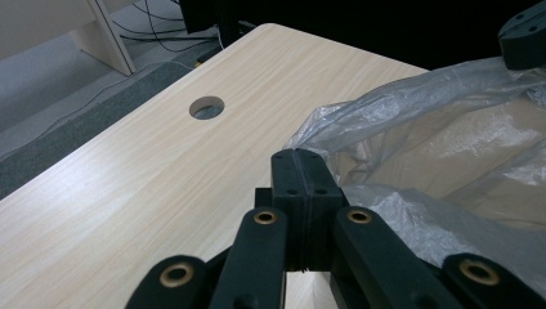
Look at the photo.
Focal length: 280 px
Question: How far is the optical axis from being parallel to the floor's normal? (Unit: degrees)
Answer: 39

